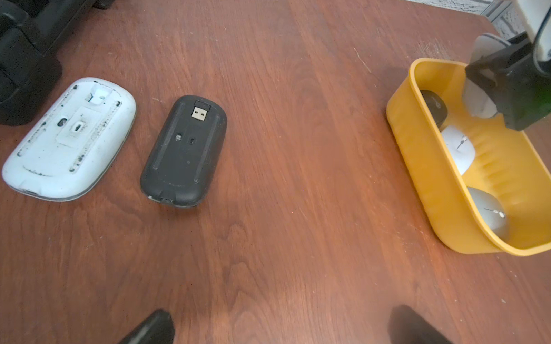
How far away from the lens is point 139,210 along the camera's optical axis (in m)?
0.208

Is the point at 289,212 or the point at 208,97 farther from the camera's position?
the point at 208,97

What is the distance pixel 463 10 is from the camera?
616 mm

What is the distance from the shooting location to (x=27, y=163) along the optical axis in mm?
177

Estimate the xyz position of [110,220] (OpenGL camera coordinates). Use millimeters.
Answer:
(-138, -38, -199)

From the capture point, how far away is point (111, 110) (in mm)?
213

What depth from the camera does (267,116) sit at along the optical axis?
286 millimetres

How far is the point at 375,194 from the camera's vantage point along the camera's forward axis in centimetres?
27.8

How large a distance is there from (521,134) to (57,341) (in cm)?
53.6

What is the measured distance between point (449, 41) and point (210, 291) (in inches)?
24.96

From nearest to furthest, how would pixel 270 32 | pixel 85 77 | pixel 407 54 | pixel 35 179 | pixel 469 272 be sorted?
pixel 35 179 → pixel 85 77 → pixel 469 272 → pixel 270 32 → pixel 407 54

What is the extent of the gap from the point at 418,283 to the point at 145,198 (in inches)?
11.45

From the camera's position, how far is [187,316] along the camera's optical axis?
0.183 metres

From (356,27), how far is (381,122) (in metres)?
0.198

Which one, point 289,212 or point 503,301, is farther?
point 503,301

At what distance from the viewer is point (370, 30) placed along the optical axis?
430 mm

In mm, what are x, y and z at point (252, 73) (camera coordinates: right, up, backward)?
(-30, 119, -309)

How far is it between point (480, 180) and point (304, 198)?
0.954ft

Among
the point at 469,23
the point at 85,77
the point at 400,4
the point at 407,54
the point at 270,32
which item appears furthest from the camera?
the point at 469,23

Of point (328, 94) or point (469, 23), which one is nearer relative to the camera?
point (328, 94)

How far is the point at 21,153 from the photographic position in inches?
7.06

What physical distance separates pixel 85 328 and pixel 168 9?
1.108 ft

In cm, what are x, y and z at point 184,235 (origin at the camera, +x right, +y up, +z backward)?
(-8.0, -5.4, -20.8)
